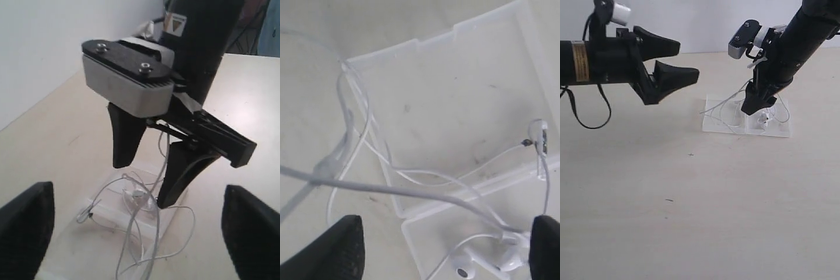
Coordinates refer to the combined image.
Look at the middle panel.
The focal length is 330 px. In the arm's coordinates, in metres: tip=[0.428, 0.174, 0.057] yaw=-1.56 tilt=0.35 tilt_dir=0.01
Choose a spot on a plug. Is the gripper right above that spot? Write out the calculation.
Plug: pixel (541, 134)
Spot straight below the gripper: (445, 200)
Gap right in the picture ≈ 0.060 m
Gap up in the picture ≈ 0.042 m
Picture right, in the arm's axes = (cos(yaw), sin(yaw)) = (cos(-1.56), sin(-1.56)) = (0.011, -1.000)
Picture up, in the arm's axes = (-sin(yaw), cos(yaw)) = (1.000, 0.011)
Move = gap right · picture right + gap up · picture up = 0.060 · (0.011, -1.000) + 0.042 · (1.000, 0.011) = (0.043, -0.060) m
New position = tip + move = (0.428, 0.174) + (0.043, -0.060) = (0.471, 0.114) m
Length of the move = √(0.043² + (-0.060)²) = 0.074 m
Lined up (within 0.02 m)? 0.074 ≥ 0.02, so no
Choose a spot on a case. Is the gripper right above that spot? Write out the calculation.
Case: pixel (460, 87)
Spot straight below the gripper: (445, 200)
Gap right in the picture ≈ 0.009 m
Gap up in the picture ≈ 0.071 m
Picture right, in the arm's axes = (cos(yaw), sin(yaw)) = (cos(-1.56), sin(-1.56)) = (0.011, -1.000)
Picture up, in the arm's axes = (-sin(yaw), cos(yaw)) = (1.000, 0.011)
Move = gap right · picture right + gap up · picture up = 0.009 · (0.011, -1.000) + 0.071 · (1.000, 0.011) = (0.071, -0.008) m
New position = tip + move = (0.428, 0.174) + (0.071, -0.008) = (0.499, 0.166) m
Length of the move = √(0.071² + (-0.008)²) = 0.071 m
Lined up (within 0.02 m)? 0.071 ≥ 0.02, so no
